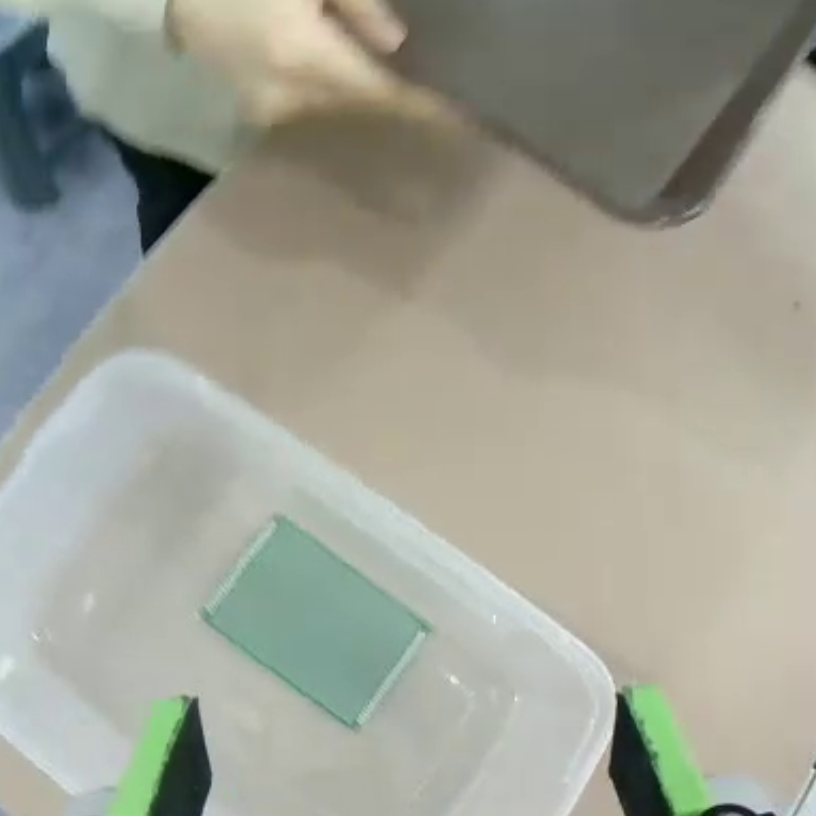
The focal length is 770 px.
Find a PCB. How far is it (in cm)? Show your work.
Pixel: (317, 618)
Edges: (240, 566), (393, 679)
Apparent size = sqrt((393 - 240)**2 + (679 - 566)**2) = 190 px
Physical size ~ 11.6 cm
Distance from the camera = focal length * physical size / apparent size = 770 * 11.6 / 190 = 47.0 cm
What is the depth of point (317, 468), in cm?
38.0
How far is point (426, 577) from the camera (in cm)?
47.6
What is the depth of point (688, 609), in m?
0.49
